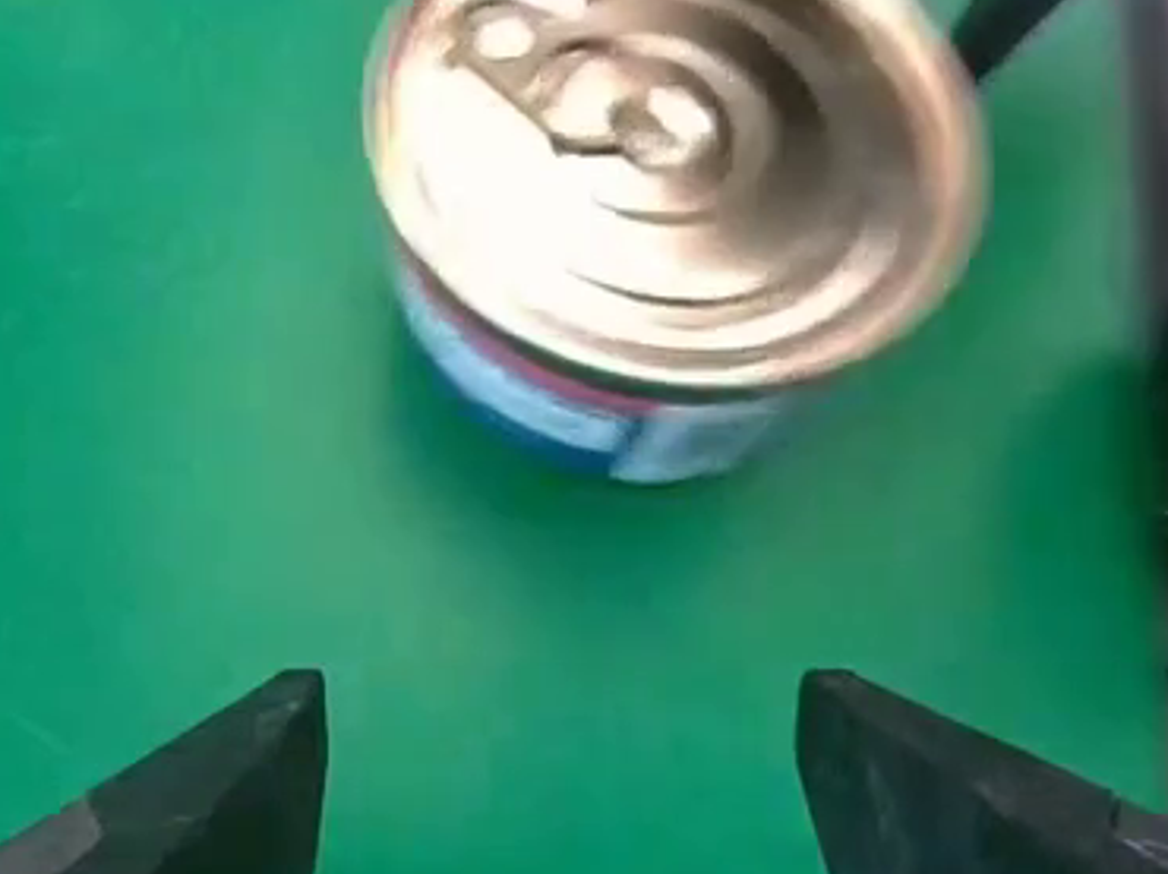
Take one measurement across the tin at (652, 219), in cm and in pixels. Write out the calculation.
Physical span ≈ 8.1 cm
Edges: (386, 219), (983, 219)
Apparent span = 983 - 386 = 597 px
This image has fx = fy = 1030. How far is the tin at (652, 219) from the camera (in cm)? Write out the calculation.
Distance = focal length · physical span / apparent span = 1030 · 8.1 / 597 = 14.0 cm
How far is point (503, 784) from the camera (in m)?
0.156
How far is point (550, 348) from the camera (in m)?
0.131
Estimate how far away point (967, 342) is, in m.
0.186
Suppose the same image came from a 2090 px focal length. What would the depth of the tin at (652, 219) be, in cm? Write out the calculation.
Distance = focal length · physical span / apparent span = 2090 · 8.1 / 597 = 28.4 cm
